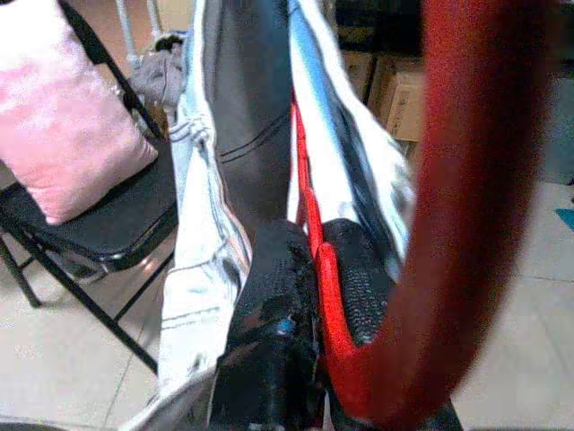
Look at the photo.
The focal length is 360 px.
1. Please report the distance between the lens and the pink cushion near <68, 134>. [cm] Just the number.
69.0
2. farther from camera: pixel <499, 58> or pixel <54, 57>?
pixel <54, 57>
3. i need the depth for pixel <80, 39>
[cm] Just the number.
79.8
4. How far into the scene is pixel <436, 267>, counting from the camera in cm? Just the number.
6.1
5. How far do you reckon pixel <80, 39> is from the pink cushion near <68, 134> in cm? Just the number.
26.0
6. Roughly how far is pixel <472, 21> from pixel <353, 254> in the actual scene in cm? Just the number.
4.5
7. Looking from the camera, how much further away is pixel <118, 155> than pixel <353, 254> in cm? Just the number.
69.8
